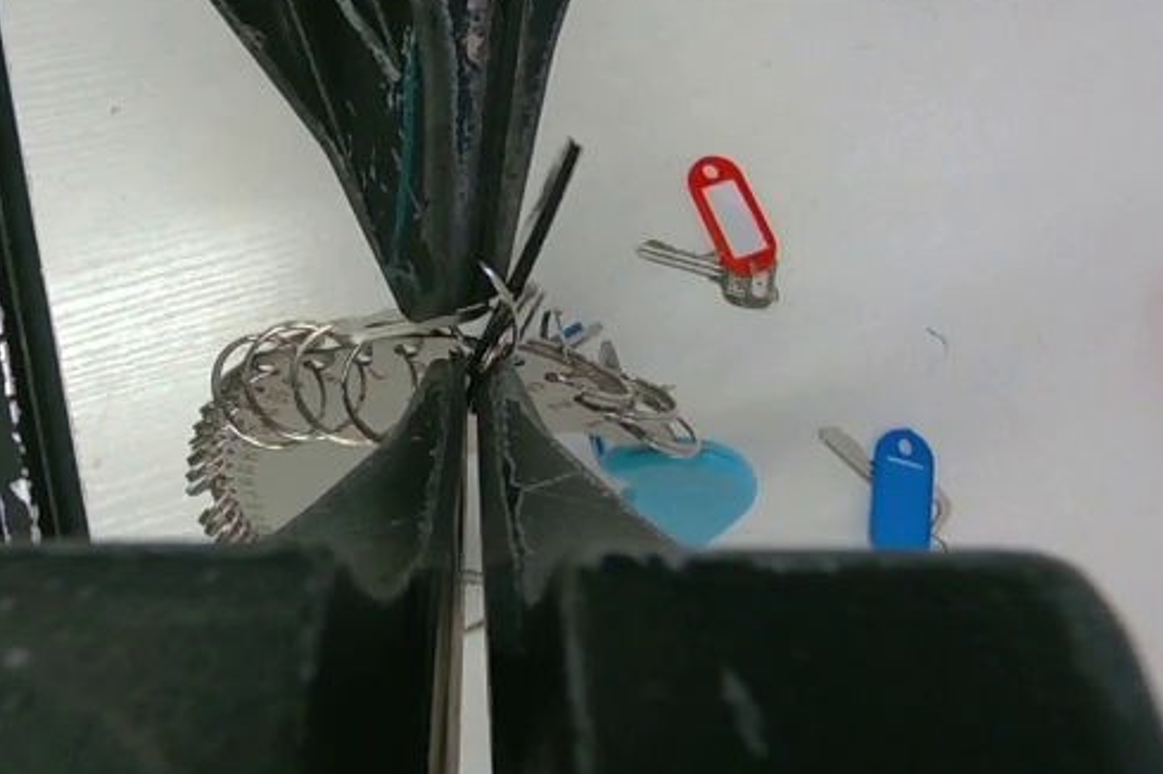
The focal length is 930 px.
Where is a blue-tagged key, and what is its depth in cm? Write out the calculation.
Position in the image: (898, 485)
Edges: (872, 487), (936, 487)
Size in the image = 936 - 872 = 64 px
Physical size ≈ 2.3 cm
Depth = focal length * physical size / size in the image = 930 * 2.3 / 64 = 33.4 cm
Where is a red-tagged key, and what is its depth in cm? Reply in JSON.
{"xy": [729, 221], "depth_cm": 34.4}
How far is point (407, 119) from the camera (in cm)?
11.7
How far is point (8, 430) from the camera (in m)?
0.291
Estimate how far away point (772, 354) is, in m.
0.334
